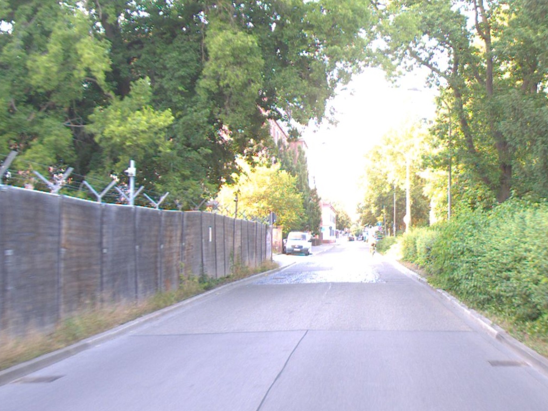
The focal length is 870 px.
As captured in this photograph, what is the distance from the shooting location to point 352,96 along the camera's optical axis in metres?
31.4

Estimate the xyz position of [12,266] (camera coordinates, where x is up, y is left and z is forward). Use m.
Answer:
(-0.78, 3.44, 12.01)

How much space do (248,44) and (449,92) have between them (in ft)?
60.1

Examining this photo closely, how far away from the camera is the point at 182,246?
23737 mm

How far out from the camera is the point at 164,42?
2636cm

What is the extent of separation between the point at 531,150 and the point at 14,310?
35.7ft

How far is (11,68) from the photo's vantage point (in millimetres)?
23212

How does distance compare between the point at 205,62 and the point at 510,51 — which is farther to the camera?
the point at 510,51

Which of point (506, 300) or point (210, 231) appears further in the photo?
point (210, 231)

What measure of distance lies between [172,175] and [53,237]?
9894mm

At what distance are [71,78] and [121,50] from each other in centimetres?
411

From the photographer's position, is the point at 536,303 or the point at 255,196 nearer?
the point at 536,303

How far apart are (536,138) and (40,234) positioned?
10.3m

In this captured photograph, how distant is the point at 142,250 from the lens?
19389 millimetres

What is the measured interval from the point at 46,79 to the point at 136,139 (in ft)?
9.04

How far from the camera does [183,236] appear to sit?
2375 cm

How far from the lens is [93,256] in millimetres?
15951

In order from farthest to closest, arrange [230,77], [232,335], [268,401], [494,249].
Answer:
[230,77] > [494,249] > [232,335] > [268,401]

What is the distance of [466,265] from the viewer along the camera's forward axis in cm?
1785

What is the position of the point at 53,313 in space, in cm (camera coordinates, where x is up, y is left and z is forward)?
(-159, 336, 1385)

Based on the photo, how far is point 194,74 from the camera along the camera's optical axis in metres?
25.8

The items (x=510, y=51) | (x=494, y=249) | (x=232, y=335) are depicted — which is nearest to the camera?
(x=232, y=335)

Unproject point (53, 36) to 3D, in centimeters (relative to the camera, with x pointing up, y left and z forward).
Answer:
(415, 567, 2351)
